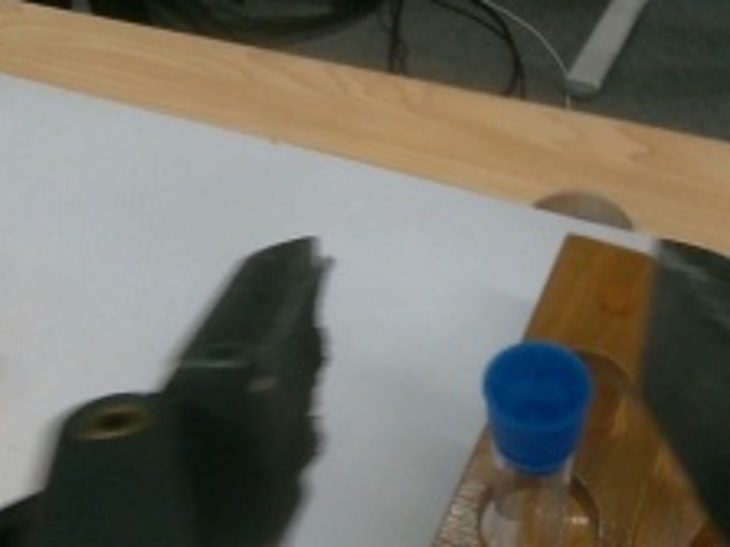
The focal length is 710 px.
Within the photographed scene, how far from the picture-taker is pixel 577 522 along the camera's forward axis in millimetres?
134

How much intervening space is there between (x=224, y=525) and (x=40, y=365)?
235 mm

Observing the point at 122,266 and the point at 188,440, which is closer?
the point at 188,440

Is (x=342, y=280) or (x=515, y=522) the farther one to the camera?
(x=342, y=280)

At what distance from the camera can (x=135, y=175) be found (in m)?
0.35

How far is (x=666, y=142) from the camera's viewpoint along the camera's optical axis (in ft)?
1.17

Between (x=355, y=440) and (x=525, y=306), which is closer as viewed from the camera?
(x=355, y=440)

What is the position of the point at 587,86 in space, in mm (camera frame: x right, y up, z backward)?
(434, 363, -1350)

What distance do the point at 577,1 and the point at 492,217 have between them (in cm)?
149.0

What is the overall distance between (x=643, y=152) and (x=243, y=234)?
20.3 centimetres

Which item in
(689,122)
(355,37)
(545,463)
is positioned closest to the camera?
(545,463)

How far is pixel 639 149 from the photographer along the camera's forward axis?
0.35 metres

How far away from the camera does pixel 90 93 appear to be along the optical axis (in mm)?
442

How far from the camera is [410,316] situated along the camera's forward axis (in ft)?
0.91

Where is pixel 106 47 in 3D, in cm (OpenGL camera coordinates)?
(-16.9, 14.9, -47.6)

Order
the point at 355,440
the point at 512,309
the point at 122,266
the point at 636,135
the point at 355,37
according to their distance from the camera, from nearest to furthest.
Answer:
the point at 355,440, the point at 512,309, the point at 122,266, the point at 636,135, the point at 355,37

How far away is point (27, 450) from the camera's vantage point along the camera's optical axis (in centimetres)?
26.0

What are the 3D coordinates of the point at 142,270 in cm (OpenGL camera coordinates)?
(-9.4, 0.2, -31.1)

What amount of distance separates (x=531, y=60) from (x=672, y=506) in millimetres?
1401

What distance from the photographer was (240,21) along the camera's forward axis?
1.53 metres

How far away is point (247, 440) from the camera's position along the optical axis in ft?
0.24

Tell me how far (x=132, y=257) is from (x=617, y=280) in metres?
0.22

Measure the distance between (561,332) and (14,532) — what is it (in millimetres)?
124
